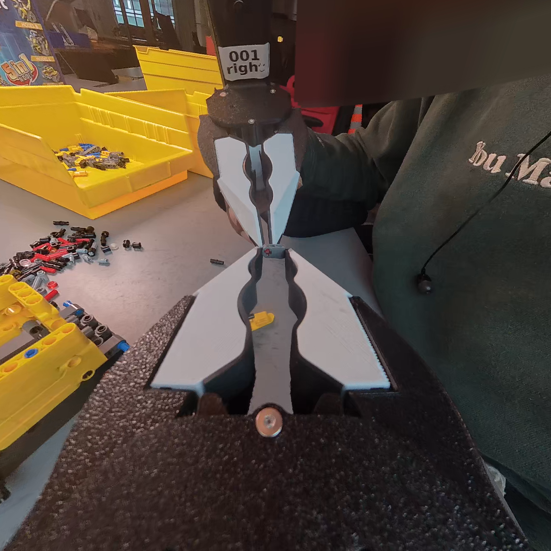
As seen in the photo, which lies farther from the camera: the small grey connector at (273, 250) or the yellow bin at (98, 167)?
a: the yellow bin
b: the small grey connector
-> a: the yellow bin
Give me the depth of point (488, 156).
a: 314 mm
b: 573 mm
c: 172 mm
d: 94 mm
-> c: 172 mm
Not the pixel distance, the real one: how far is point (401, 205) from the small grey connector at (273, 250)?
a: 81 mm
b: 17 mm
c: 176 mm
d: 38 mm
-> c: 176 mm
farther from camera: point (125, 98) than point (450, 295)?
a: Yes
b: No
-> a: Yes
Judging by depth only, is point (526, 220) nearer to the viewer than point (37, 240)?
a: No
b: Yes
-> b: Yes
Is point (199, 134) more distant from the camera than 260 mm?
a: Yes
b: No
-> b: No
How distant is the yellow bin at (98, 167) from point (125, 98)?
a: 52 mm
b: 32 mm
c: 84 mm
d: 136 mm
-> d: 136 mm
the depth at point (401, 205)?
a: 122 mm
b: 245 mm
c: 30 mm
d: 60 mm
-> b: 245 mm
